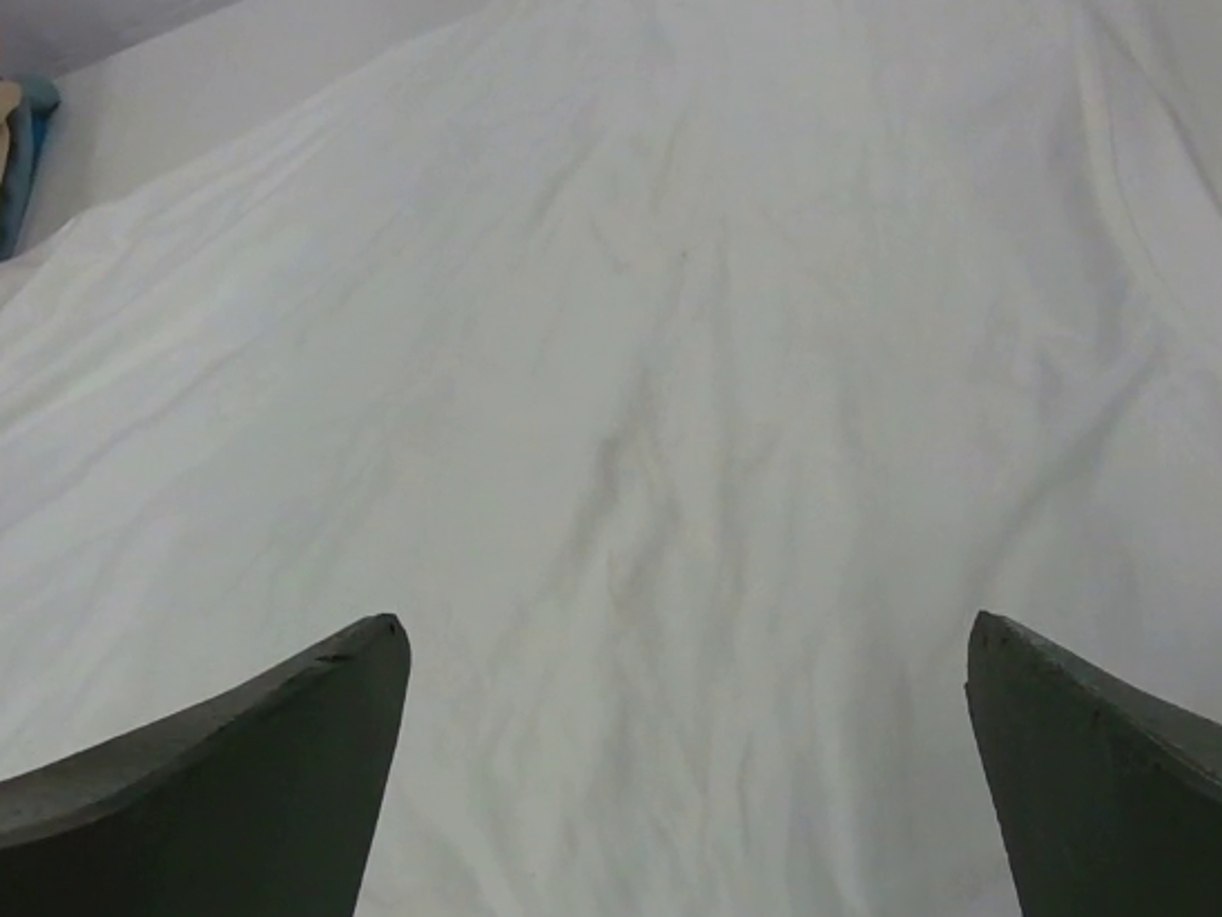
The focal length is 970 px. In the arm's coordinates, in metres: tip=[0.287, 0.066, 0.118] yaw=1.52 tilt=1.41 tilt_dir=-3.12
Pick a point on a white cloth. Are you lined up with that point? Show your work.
White cloth: at (714, 338)
Spot straight below the gripper: (852, 793)
Offset right in the picture ≈ -0.033 m
Offset up in the picture ≈ 0.151 m
Picture right, in the arm's axes = (cos(yaw), sin(yaw)) = (cos(1.52), sin(1.52)) = (0.051, 0.999)
Picture up, in the arm's axes = (-sin(yaw), cos(yaw)) = (-0.999, 0.051)
Move = offset right * picture right + offset up * picture up = -0.033 * (0.051, 0.999) + 0.151 * (-0.999, 0.051) = (-0.153, -0.025) m
Goal = tip + move = (0.287, 0.066) + (-0.153, -0.025) = (0.134, 0.041) m
Distance to move = sqrt((-0.153)^2 + (-0.025)^2) = 0.155 m
Lined up (within 0.02 m)? 0.155 >= 0.02, so no
